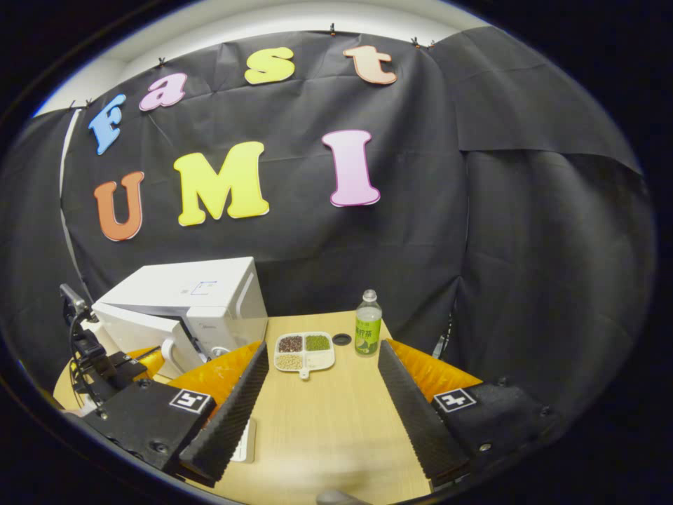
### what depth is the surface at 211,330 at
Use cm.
34.2 centimetres, roughly.

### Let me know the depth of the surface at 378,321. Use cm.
The camera is 48.4 centimetres from the surface at 378,321.

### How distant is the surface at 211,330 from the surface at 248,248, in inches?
About 18.1 inches apart.

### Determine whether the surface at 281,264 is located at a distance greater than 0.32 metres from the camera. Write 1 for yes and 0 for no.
1

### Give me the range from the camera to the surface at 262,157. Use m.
It's about 0.681 metres away.

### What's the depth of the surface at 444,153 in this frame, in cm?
The depth is 71.3 centimetres.

